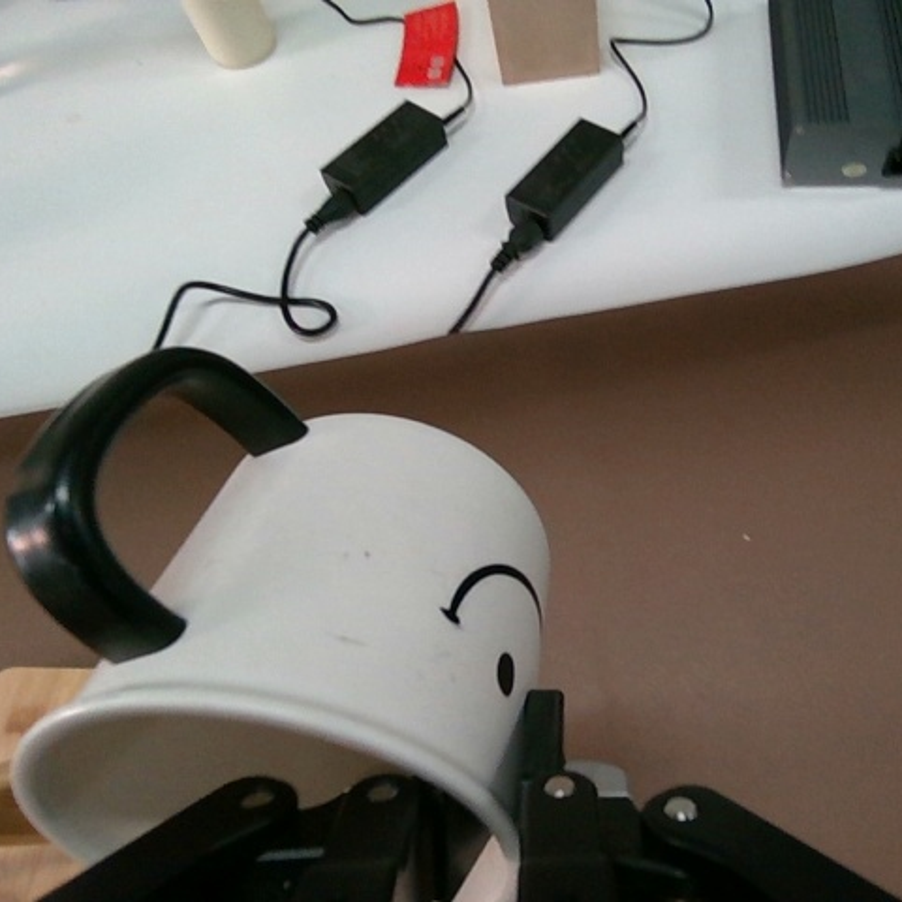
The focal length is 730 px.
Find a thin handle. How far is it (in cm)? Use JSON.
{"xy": [72, 572], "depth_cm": 10.2}
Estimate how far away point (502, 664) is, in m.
0.14
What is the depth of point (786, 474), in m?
0.47
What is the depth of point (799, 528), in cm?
45.6
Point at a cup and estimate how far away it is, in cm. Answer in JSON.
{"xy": [339, 630], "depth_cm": 12.0}
